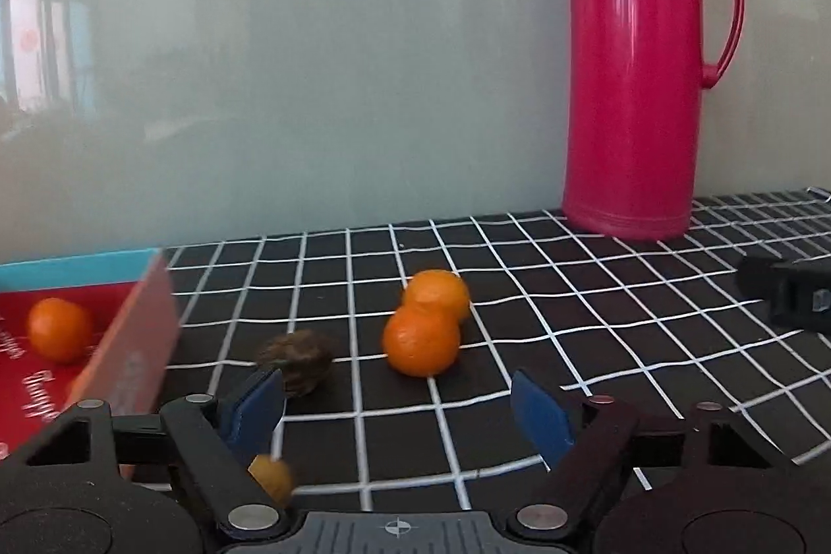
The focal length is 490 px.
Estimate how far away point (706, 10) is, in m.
0.449
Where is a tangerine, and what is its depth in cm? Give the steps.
Pixel: (433, 287)
Edges: (408, 282), (470, 301)
Span in the image = √((470 − 408)² + (301 − 282)²) = 65 px
Physical span ≈ 3.7 cm
Distance = focal length × physical span ÷ span in the image = 490 × 3.7 ÷ 65 = 27.9 cm
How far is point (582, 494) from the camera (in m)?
0.065
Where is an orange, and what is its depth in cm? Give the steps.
Pixel: (422, 338)
Edges: (382, 337), (459, 345)
Span in the image = √((459 − 382)² + (345 − 337)²) = 77 px
Physical span ≈ 4.0 cm
Distance = focal length × physical span ÷ span in the image = 490 × 4.0 ÷ 77 = 25.5 cm
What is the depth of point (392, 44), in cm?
43.8
